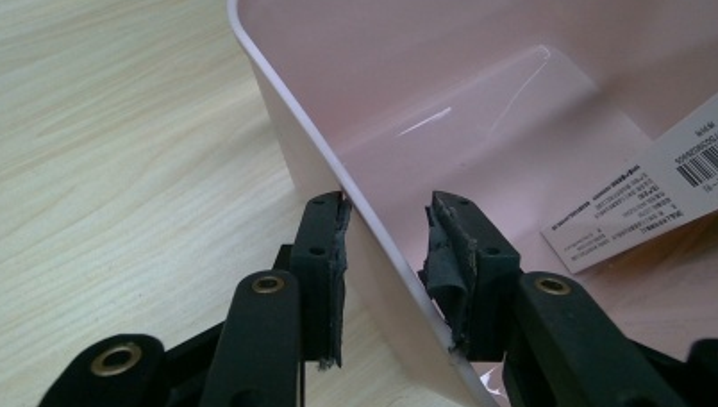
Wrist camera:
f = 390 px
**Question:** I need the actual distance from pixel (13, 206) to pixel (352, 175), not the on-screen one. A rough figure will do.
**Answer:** Approx. 20 cm.

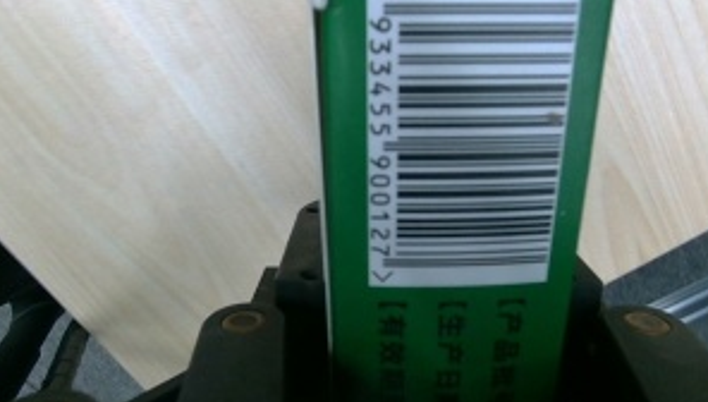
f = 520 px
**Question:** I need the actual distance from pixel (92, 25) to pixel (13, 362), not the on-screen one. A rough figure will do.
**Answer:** Approx. 33 cm.

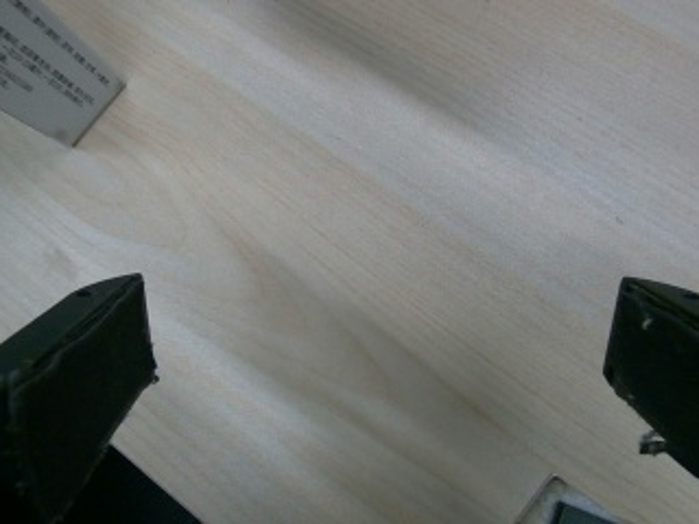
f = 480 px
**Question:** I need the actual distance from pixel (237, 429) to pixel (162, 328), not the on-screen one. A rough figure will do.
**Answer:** Approx. 4 cm.

